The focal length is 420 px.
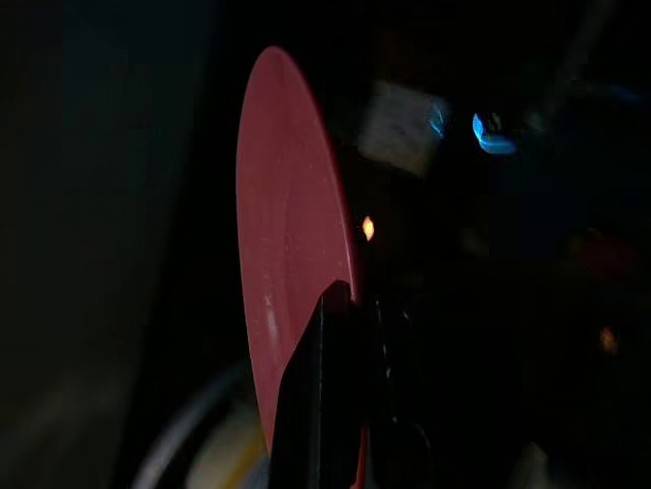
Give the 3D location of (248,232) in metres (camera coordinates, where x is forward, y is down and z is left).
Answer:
(0.252, -0.007, 0.046)

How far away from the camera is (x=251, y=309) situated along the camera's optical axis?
0.254m

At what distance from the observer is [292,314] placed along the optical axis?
0.694 feet

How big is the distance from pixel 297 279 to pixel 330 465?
136mm

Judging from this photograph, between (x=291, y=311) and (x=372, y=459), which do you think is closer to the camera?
(x=372, y=459)

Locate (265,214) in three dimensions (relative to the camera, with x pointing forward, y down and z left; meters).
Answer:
(0.231, -0.016, 0.033)

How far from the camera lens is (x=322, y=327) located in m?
0.082

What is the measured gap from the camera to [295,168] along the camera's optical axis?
178mm

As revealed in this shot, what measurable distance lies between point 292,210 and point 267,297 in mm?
70

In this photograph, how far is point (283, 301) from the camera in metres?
0.224

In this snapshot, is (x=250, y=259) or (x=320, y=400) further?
(x=250, y=259)

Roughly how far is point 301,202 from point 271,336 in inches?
3.80

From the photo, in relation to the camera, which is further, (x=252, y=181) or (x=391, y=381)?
(x=252, y=181)

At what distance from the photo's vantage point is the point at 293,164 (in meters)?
0.180

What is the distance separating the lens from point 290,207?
197 mm

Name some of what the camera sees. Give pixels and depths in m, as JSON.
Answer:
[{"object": "plate", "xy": [288, 234], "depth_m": 0.204}]

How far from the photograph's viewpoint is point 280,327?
230mm
